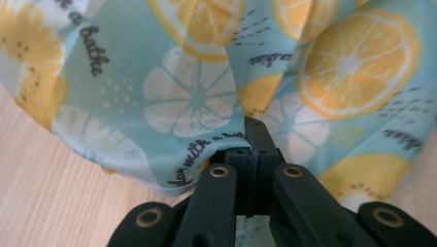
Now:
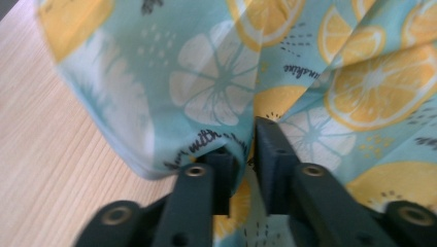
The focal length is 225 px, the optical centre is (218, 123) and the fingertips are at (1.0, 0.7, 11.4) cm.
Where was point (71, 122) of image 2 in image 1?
[46, 150]
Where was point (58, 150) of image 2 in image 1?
[37, 180]
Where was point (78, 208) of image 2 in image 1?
[63, 232]
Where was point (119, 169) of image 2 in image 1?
[94, 188]
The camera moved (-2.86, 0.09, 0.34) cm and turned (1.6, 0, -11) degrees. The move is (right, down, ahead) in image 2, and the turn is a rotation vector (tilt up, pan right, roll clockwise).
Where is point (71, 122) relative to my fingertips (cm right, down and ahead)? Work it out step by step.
Match in image 1: (46, 150)
Lens distortion: small
Corrected for the turn = (46, 150) rotated by (-1.6, 0, 11) degrees = (43, 123)
Parallax in x = 43 - 71 = -28 px
Pixels from centre = 43 - 218 = -175 px
Depth = (focal length * move right - pixels from centre * move ahead) / parallax = (225 * (-2.86) - (-175) * 0.34) / (-28) = (-643.5 - (-59.5)) / (-28) = -584 / (-28) = 20.9 cm
Right of the camera = (x - centre x) * depth / focal length = (71 - 218) * 20.9 / 225 = -13.7 cm
Down from the camera = (y - centre y) * depth / focal length = (122 - 123) * 20.9 / 225 = -0.1 cm
From the fingertips = (right, down, depth) - fingertips = (-13.7, -0.1, 20.9) - (1.0, 0.7, 11.4) = (-14.7, -0.8, 9.5) cm
Between the fingers? no
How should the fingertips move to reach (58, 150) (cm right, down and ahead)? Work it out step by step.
Match in image 1: (37, 180)
Lens distortion: small
Corrected for the turn = (37, 180) rotated by (-1.6, 0, 11) degrees = (28, 151)
Parallax in x = 28 - 58 = -30 px
Pixels from centre = 28 - 218 = -190 px
Depth = (focal length * move right - pixels from centre * move ahead) / parallax = (225 * (-2.86) - (-190) * 0.34) / (-30) = (-643.5 - (-64.6)) / (-30) = -578.9 / (-30) = 19.3 cm
Right of the camera: about -14.0 cm
Down from the camera: about 2.4 cm
From the fingertips = (right, down, depth) - fingertips = (-14.0, 2.4, 19.3) - (1.0, 0.7, 11.4) = (-15.0, 1.7, 7.9) cm
Between the fingers? no
